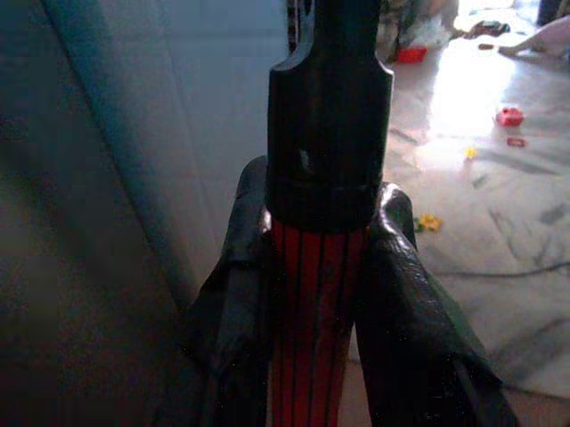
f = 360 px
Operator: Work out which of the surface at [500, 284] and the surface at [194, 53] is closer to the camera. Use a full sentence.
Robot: Comparing the surface at [500, 284] with the surface at [194, 53], the nearer to the camera is the surface at [194, 53].
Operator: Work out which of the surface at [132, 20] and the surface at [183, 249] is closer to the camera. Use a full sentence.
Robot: Comparing the surface at [132, 20] with the surface at [183, 249], the nearer to the camera is the surface at [132, 20].
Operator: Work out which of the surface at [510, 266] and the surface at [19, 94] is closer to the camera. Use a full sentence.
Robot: Comparing the surface at [510, 266] with the surface at [19, 94], the nearer to the camera is the surface at [19, 94].
